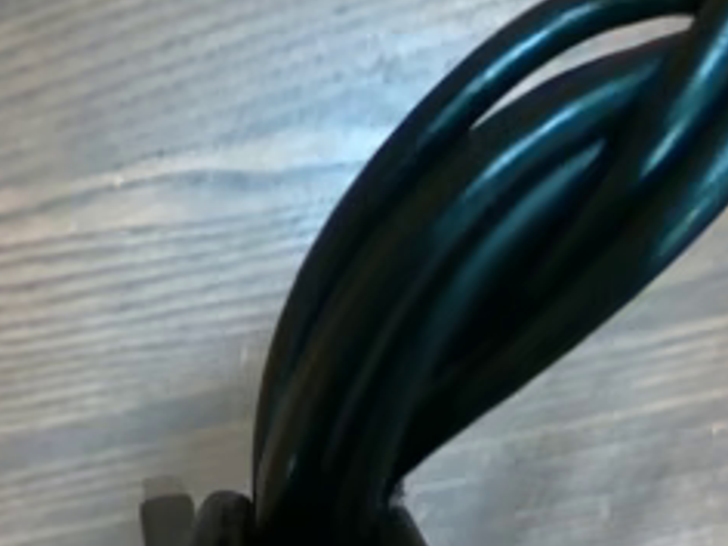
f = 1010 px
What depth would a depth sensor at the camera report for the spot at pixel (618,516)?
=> 30.9 cm
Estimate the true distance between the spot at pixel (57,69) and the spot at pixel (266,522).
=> 24.9 cm
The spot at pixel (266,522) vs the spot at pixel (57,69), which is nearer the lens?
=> the spot at pixel (266,522)
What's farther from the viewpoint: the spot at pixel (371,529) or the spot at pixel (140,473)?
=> the spot at pixel (140,473)
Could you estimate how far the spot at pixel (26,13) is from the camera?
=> 30.5 cm
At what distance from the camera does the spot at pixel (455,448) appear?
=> 30.6 cm
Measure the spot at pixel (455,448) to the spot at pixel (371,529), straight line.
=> 22.4 cm
